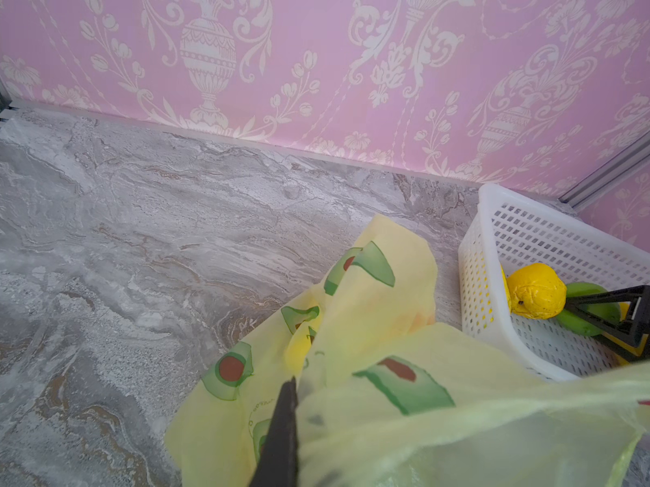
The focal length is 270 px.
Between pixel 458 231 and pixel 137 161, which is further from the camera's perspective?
pixel 458 231

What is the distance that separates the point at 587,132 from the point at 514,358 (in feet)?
1.908

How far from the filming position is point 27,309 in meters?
0.236

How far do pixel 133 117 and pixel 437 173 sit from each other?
616 mm

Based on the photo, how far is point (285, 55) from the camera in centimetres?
40.9

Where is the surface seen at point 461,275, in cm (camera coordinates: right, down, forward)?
(20.5, 4.5, 44.2)

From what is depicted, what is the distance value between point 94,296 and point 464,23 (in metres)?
0.585

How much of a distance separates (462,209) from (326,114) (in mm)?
316

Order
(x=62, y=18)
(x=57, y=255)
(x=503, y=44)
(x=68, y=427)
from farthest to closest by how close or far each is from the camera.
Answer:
(x=503, y=44) > (x=62, y=18) > (x=57, y=255) > (x=68, y=427)

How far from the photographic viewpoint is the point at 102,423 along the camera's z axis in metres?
0.214

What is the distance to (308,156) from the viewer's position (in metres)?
0.512

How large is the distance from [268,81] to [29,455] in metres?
0.486

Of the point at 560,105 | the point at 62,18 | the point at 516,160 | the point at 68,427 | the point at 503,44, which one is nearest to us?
the point at 68,427

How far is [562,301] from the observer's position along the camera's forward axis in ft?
1.306

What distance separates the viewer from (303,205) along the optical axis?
0.434 metres

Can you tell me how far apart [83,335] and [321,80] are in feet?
1.474

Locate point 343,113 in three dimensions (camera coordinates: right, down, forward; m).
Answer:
(0.030, -0.220, 0.494)

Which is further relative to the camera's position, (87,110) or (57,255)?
(87,110)

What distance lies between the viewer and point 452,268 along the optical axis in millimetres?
462

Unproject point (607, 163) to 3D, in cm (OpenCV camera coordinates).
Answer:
(63.3, -17.0, 68.5)

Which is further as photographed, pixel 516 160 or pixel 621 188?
pixel 621 188

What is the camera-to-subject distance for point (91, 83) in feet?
1.287

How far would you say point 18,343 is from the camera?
0.220m
